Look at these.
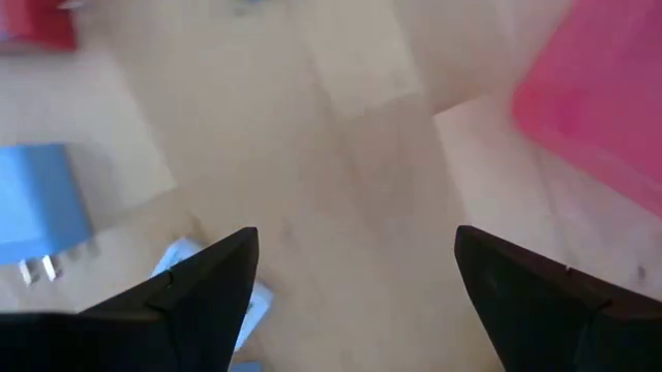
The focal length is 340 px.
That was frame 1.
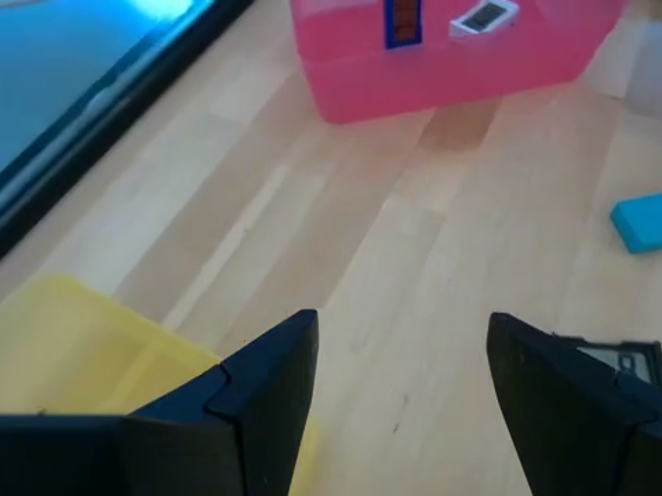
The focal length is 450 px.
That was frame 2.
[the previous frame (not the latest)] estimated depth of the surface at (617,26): 16.9 cm.
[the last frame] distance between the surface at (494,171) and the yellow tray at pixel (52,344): 32.4 cm.
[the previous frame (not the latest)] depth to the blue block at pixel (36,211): 16.1 cm.
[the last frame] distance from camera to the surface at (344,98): 35.5 cm.
